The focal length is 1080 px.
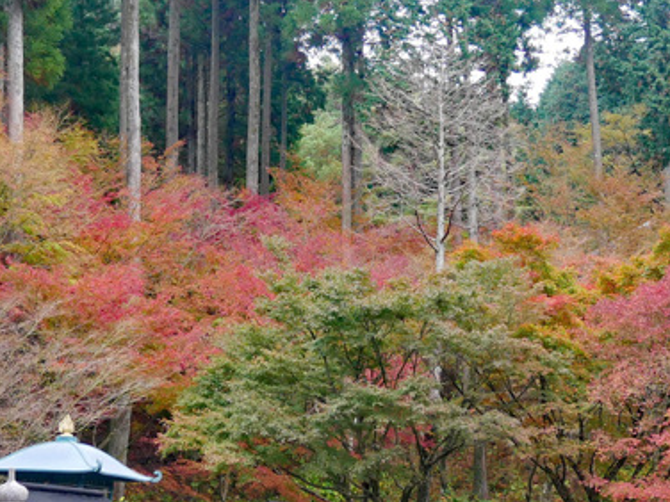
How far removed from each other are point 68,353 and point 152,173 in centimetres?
851

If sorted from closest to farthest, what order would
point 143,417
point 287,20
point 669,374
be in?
point 669,374
point 143,417
point 287,20

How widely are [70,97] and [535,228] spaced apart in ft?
42.3

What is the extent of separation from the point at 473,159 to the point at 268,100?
9.13m

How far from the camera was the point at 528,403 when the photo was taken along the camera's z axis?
571 inches

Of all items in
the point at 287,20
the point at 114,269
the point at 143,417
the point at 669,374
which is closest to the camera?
the point at 669,374

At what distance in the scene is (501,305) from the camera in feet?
44.9

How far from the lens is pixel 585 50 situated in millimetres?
26544

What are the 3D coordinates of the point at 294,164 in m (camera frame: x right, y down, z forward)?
(-1.03, -2.20, 27.57)

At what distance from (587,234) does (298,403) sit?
1091 cm

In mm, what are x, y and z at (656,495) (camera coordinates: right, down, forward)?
(3591, 2740, 12056)

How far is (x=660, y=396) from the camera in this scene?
13.1 meters

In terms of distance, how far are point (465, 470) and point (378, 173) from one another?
576 centimetres

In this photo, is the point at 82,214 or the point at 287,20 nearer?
the point at 82,214

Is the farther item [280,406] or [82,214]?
[82,214]

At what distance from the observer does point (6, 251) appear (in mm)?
15361

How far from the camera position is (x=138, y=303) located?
49.6ft

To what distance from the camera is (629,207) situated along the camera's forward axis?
23512 mm

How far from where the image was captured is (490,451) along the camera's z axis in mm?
17476

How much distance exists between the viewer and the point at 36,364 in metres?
13.6

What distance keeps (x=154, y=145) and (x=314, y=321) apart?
47.2 feet

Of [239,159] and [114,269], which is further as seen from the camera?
[239,159]

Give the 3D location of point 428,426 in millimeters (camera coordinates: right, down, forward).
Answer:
(1136, 2138, 13106)
